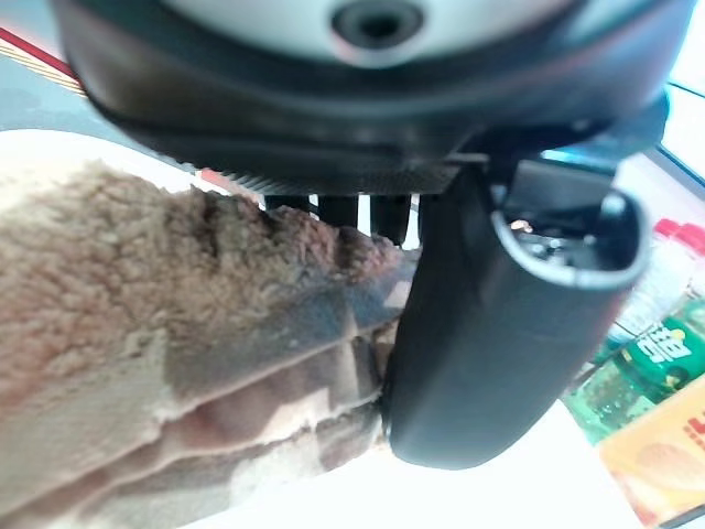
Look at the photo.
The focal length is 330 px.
distance the surface at x=420, y=453 and the surface at x=662, y=506
Measure in m.
0.265 m
Report the depth value at the surface at x=118, y=52. Measure in m.
0.046 m
Of the surface at x=662, y=506 and the surface at x=420, y=453, which has the smaller depth?
the surface at x=420, y=453
Measure the surface at x=118, y=52 to the surface at x=571, y=317, straight line. Measure in m.
0.078 m
What is the true 3D distance from the surface at x=480, y=388 to the surface at x=109, y=424 (m)?
0.082 m
How far away does the surface at x=480, y=388 sit from the point where this was shot (m)?
0.067 m
